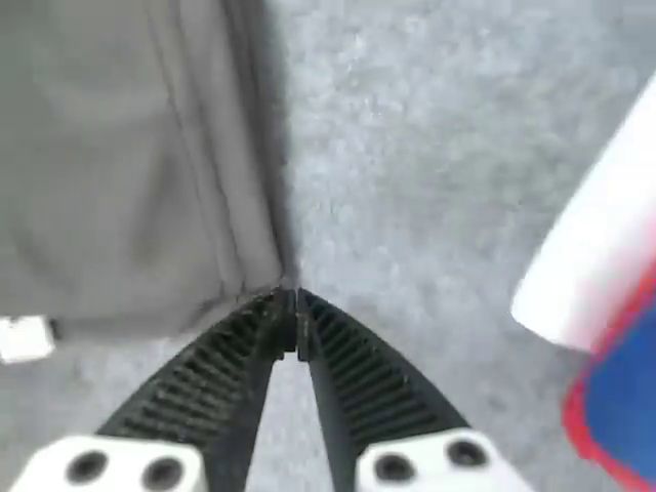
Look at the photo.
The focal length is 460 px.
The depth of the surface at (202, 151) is 14 centimetres.
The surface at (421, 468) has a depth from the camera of 7 centimetres.
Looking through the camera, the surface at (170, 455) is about 7 centimetres away.
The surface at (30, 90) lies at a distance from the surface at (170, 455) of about 12 centimetres.
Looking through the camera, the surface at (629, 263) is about 13 centimetres away.
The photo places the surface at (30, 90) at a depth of 14 centimetres.
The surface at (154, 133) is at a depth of 14 centimetres.
